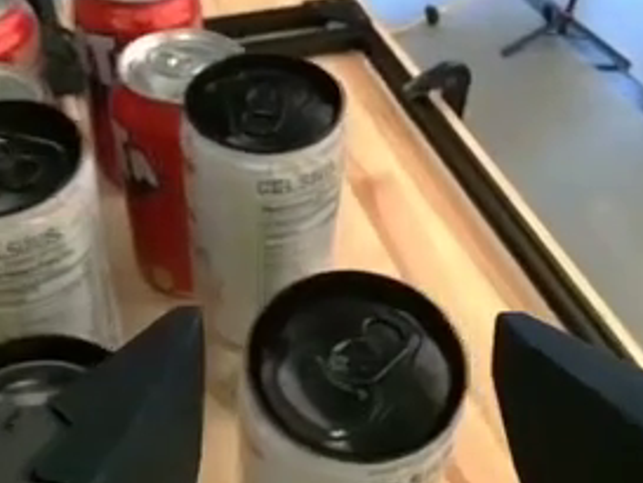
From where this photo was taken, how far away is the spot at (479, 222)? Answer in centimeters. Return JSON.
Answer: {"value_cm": 65.3}
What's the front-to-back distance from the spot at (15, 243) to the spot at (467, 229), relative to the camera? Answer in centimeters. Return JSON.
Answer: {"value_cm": 43.0}
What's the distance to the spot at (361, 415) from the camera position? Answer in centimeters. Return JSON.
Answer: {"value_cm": 17.6}
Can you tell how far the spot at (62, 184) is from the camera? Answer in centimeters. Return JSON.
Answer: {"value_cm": 22.1}
